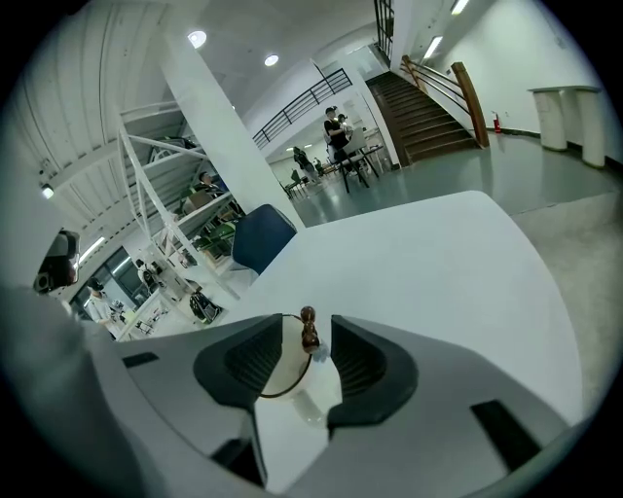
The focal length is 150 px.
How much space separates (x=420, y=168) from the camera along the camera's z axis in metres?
1.622

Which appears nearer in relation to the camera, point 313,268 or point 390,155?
point 313,268

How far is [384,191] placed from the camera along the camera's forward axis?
160.2cm

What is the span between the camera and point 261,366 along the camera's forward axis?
0.241 ft

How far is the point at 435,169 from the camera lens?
1.378m

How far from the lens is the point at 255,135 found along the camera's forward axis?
544.1 cm

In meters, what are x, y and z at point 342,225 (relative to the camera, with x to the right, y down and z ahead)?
(0.098, -0.069, 0.458)

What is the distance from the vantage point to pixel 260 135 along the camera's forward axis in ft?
17.845

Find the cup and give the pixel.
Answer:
(285,368)

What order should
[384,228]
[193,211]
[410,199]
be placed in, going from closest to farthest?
[384,228] < [193,211] < [410,199]

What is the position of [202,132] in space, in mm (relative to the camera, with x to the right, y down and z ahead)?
(-740, -783, 719)

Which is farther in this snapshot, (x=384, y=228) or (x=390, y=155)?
(x=390, y=155)

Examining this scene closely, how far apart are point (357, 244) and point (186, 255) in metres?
2.342

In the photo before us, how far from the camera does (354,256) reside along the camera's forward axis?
0.311 meters

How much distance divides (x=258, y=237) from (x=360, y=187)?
6.280ft

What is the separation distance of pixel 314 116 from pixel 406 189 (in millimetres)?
5461

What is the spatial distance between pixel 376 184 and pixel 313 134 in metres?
4.719

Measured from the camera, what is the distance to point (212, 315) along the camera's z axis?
1.632 m
